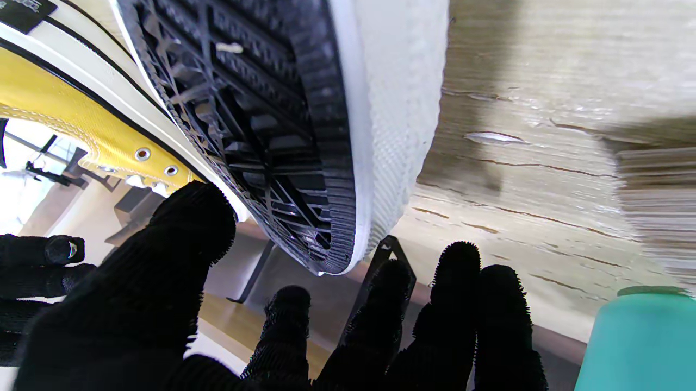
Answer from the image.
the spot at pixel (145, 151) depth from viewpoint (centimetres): 18.5
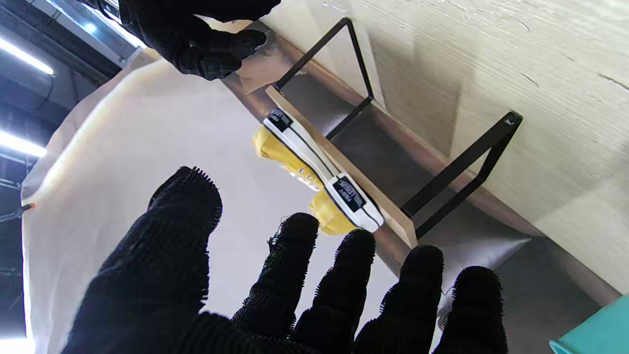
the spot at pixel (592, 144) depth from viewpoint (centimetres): 22.2
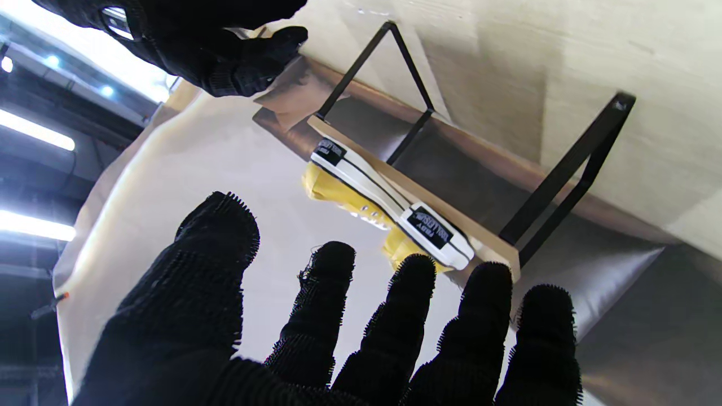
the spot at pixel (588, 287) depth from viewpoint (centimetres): 40.2
